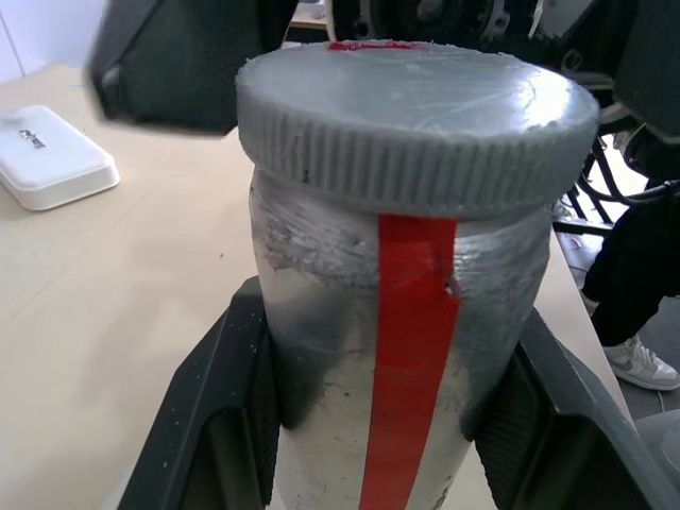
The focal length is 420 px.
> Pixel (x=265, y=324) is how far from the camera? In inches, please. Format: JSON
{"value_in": 2.7}
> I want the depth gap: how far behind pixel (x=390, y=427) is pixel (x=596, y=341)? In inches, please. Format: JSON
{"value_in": 9.0}
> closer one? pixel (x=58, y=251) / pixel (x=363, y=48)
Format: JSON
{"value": "pixel (x=363, y=48)"}
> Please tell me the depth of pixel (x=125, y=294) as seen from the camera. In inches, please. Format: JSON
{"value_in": 11.6}
